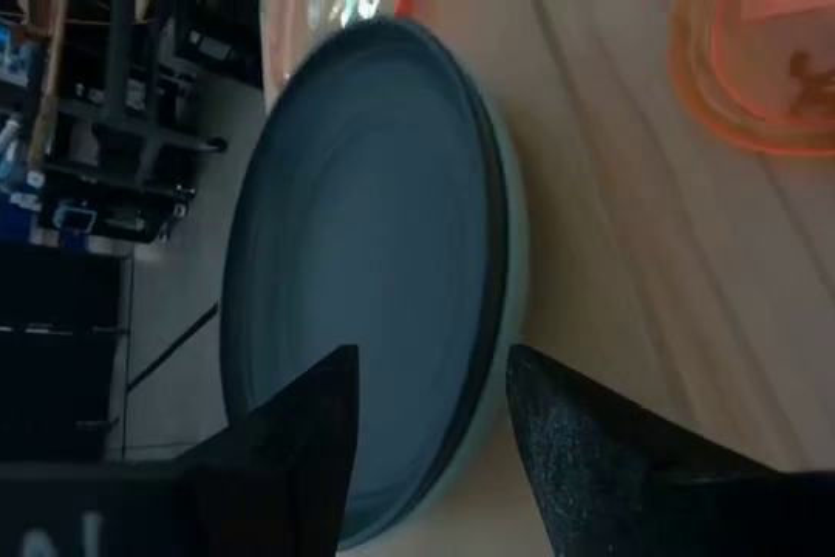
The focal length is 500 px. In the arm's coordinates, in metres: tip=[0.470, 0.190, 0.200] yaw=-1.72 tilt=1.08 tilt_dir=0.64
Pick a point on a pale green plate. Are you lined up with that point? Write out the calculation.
Pale green plate: pixel (512, 296)
Spot straight below the gripper: (773, 411)
Gap right in the picture ≈ 0.004 m
Gap up in the picture ≈ 0.020 m
Picture right, in the arm's axes = (cos(yaw), sin(yaw)) = (cos(-1.72), sin(-1.72)) = (-0.149, -0.989)
Picture up, in the arm's axes = (-sin(yaw), cos(yaw)) = (0.989, -0.149)
Move = gap right · picture right + gap up · picture up = 0.004 · (-0.149, -0.989) + 0.020 · (0.989, -0.149) = (0.019, -0.007) m
Goal = tip + move = (0.470, 0.190) + (0.019, -0.007) = (0.489, 0.183) m
Distance to move = √(0.019² + (-0.007)²) = 0.02025 m
Lined up (within 0.02 m)? 0.02025 ≥ 0.02, so no
